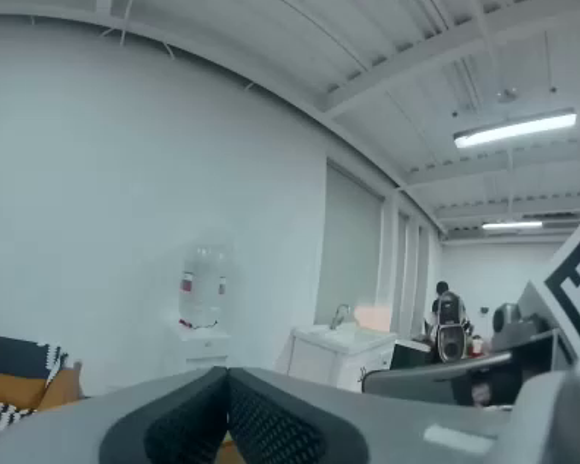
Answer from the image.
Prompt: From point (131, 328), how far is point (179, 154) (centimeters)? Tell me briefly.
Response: A string stretched from point (131, 328) to point (179, 154) would measure 114.0cm.

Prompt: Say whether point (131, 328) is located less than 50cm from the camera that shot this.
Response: No.

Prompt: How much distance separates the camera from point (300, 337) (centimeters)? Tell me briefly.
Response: The camera is separated from point (300, 337) by 172.8cm.

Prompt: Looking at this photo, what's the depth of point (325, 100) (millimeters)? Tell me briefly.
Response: From where the picture was taken, point (325, 100) is about 2204mm away.

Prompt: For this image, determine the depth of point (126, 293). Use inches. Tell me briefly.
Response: Point (126, 293) lies at roughly 37.9in from the camera.

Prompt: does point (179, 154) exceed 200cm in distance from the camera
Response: No.

